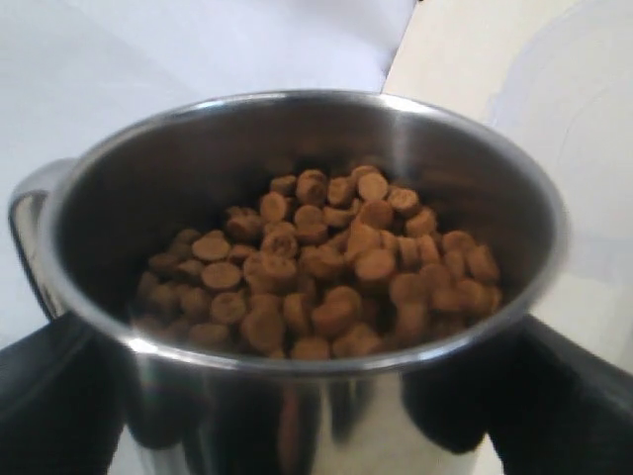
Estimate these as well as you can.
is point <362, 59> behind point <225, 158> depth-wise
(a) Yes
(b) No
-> a
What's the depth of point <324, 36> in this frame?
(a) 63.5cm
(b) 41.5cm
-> b
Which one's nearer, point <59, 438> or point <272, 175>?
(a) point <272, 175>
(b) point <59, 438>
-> b
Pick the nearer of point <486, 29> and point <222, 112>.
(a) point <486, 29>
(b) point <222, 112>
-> b
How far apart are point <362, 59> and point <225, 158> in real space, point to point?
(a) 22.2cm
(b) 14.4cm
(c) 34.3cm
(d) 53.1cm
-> c
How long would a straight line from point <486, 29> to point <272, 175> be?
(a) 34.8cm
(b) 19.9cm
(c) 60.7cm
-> a
